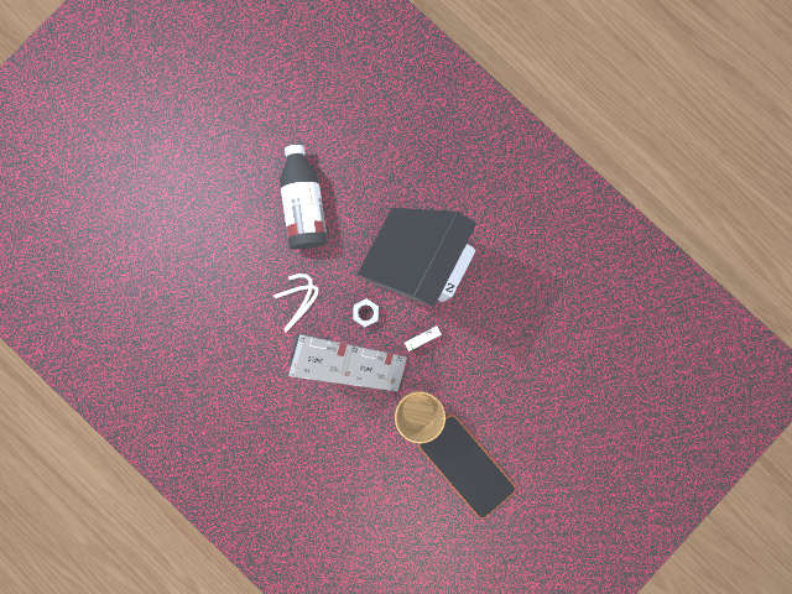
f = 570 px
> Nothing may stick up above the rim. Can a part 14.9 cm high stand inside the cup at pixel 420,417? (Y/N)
N
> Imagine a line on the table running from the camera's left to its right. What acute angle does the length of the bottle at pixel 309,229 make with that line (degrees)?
81
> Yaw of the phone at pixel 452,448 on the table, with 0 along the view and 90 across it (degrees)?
36
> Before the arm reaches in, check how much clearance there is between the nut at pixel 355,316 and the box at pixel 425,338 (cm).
5.3
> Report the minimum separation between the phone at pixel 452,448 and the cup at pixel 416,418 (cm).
1.0
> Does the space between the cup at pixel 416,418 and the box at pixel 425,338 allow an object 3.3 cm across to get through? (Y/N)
Y
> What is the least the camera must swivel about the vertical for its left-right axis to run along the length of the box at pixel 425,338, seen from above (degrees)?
27
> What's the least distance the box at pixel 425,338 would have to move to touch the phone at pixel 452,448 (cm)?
11.8
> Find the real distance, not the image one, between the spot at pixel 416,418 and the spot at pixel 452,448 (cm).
7.2
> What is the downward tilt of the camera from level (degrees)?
87
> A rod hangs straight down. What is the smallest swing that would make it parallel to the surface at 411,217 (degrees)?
27
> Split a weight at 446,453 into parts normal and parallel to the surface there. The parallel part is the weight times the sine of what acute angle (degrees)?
0
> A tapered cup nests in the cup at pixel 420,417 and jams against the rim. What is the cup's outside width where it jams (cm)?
6.8
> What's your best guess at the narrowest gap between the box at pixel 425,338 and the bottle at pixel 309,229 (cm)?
19.4
